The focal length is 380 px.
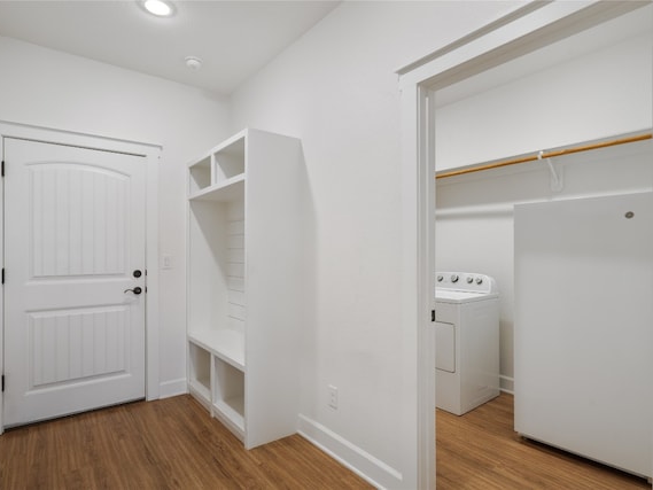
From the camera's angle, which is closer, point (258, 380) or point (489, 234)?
point (258, 380)

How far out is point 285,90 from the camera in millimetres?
2716

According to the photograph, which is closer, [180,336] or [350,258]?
[350,258]

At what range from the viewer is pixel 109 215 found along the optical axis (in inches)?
114

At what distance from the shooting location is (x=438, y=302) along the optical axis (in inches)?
113

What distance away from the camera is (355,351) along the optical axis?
2096mm

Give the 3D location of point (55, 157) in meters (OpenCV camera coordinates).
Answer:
(-1.93, -0.62, 2.71)

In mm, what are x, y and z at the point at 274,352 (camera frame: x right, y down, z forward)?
(-323, 674, 2383)

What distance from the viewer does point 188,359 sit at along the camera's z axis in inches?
125

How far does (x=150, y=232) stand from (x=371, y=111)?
205cm

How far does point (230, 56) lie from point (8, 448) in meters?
2.93

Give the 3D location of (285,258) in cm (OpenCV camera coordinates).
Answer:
(-27, 9, 245)

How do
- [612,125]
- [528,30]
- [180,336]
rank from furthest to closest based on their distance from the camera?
[180,336] > [612,125] > [528,30]

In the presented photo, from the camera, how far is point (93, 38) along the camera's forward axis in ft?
8.35

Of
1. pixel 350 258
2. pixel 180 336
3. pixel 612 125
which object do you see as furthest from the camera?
pixel 180 336

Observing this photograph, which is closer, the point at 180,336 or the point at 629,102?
the point at 629,102

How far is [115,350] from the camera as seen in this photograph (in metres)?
2.90

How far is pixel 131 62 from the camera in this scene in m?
2.87

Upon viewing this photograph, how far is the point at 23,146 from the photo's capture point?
2.59 meters

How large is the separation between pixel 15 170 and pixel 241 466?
242 cm

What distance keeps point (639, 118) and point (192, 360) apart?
11.9 feet

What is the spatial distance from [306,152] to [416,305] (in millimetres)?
1281

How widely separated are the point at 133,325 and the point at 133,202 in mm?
966
